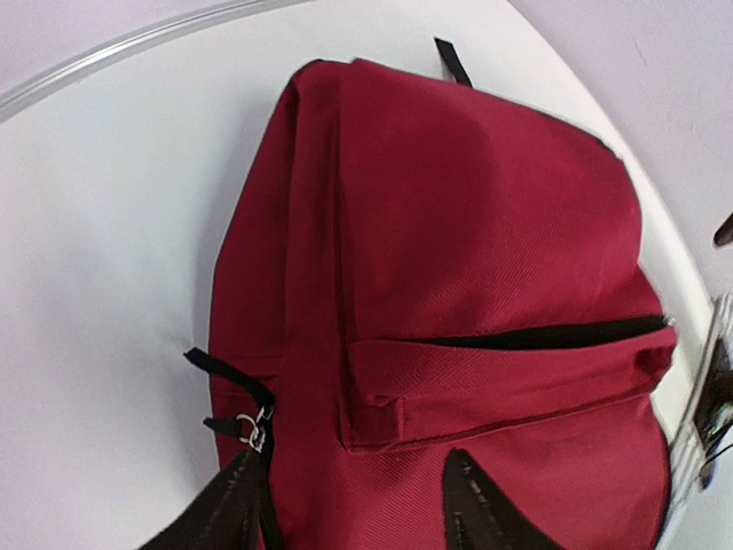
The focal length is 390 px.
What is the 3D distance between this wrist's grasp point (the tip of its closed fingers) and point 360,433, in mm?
56

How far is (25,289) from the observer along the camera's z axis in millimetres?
200

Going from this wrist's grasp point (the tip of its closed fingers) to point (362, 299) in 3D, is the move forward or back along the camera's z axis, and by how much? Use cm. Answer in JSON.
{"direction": "forward", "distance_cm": 6.3}

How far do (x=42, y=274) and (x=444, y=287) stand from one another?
0.26 m

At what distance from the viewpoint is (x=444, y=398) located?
145 millimetres

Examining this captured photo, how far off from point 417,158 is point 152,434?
0.22m

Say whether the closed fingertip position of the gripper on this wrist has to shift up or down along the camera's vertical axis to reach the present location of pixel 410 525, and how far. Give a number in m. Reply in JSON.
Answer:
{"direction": "down", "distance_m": 0.058}

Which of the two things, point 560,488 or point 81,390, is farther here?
point 81,390

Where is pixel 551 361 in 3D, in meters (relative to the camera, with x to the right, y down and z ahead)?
(0.086, 0.041, 0.155)

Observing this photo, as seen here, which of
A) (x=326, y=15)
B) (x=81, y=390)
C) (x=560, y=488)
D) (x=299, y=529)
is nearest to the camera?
(x=299, y=529)

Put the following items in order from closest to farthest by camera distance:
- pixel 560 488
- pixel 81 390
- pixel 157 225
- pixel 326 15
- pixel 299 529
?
pixel 299 529, pixel 560 488, pixel 81 390, pixel 157 225, pixel 326 15

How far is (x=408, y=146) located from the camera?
17.0 cm

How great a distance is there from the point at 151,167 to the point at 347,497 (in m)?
0.25

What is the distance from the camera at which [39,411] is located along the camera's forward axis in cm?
18.3

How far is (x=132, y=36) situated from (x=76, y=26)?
60 millimetres

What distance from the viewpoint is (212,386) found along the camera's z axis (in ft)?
0.72

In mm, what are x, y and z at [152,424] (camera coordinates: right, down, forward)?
(-128, 98, 208)

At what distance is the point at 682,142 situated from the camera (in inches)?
17.68

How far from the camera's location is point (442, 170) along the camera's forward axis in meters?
0.16

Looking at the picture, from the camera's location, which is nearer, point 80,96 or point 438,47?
point 80,96

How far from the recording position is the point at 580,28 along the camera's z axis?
0.48m

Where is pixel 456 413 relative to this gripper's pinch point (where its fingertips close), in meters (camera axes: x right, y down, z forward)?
(0.041, 0.009, 0.059)

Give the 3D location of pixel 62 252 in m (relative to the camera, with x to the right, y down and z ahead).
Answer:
(-0.203, -0.011, 0.217)

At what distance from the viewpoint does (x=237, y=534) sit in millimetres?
72

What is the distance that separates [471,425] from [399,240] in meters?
0.09

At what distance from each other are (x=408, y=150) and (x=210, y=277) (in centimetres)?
15.6
